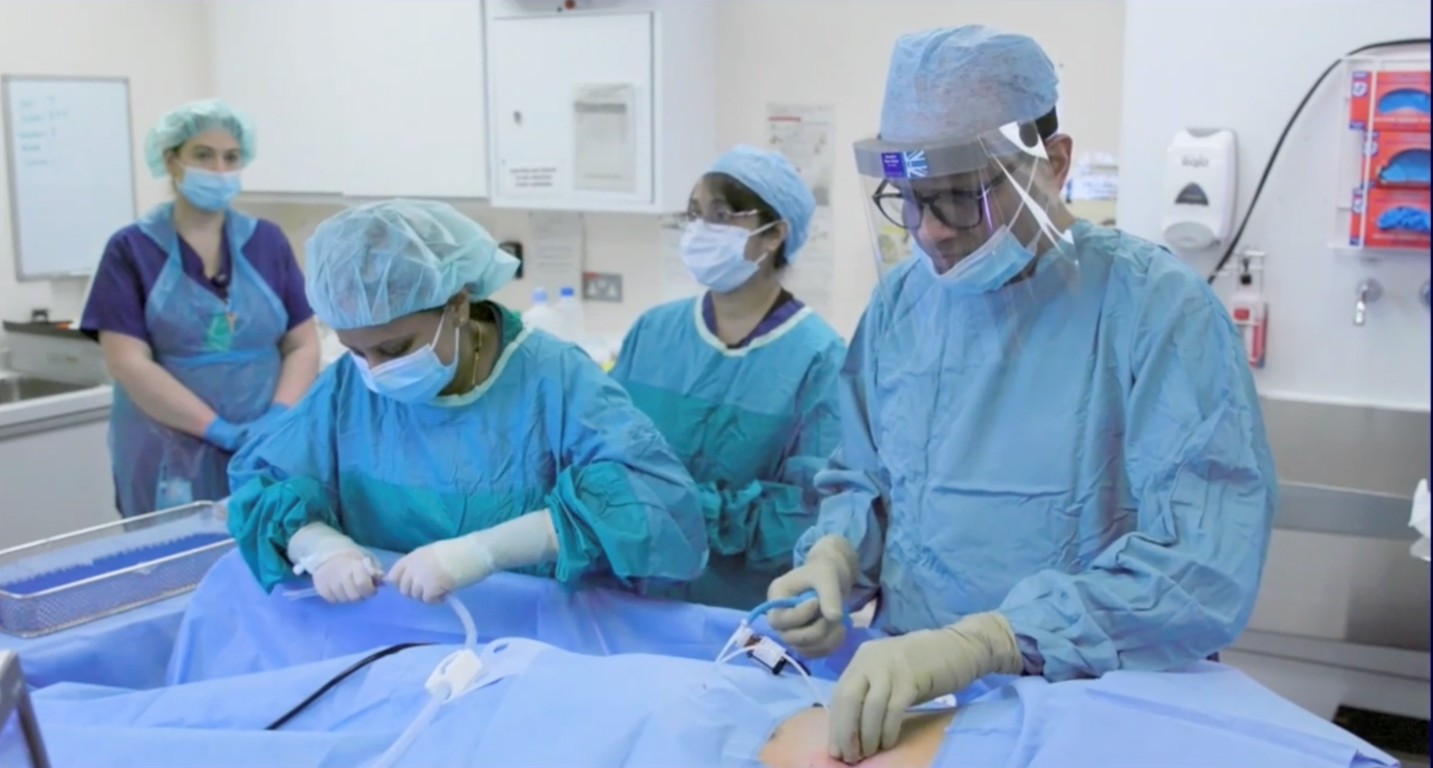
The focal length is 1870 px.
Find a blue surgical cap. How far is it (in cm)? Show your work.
Pixel: (399, 262)
Edge pixels: (307, 274), (514, 258)
Size in the image = √((514 − 307)² + (274 − 258)²) = 208 px
True size ≈ 25.4 cm
Distance = focal length × true size / size in the image = 1870 × 25.4 / 208 = 228.4 cm
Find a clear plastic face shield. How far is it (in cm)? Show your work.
Pixel: (967, 216)
Edge pixels: (858, 170), (1077, 260)
Size in the image = √((1077 − 858)² + (260 − 170)²) = 237 px
True size ≈ 25.2 cm
Distance = focal length × true size / size in the image = 1870 × 25.2 / 237 = 198.8 cm
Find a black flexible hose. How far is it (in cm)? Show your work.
Pixel: (339, 681)
Edge pixels: (264, 729), (431, 643)
Size in the image = √((431 − 264)² + (729 − 643)²) = 188 px
True size ≈ 20.5 cm
Distance = focal length × true size / size in the image = 1870 × 20.5 / 188 = 203.9 cm
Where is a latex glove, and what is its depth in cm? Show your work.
Pixel: (475, 556)
Edge pixels: (393, 583), (556, 530)
Size in the image = √((556 − 393)² + (583 − 530)²) = 171 px
True size ≈ 20.2 cm
Distance = focal length × true size / size in the image = 1870 × 20.2 / 171 = 220.9 cm
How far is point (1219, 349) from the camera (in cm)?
191.0
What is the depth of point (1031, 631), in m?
1.870
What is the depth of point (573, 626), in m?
2.253
